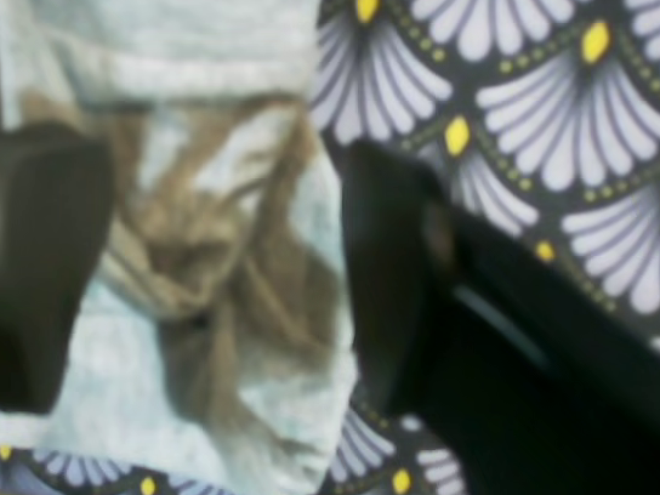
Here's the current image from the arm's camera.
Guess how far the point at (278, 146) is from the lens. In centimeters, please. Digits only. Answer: 13.2
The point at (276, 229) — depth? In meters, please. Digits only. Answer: 0.138
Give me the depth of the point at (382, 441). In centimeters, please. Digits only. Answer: 15.8
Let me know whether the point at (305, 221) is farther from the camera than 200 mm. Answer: No.
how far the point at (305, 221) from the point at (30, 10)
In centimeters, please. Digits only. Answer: 6.7
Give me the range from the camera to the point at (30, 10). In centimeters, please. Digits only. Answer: 11.4
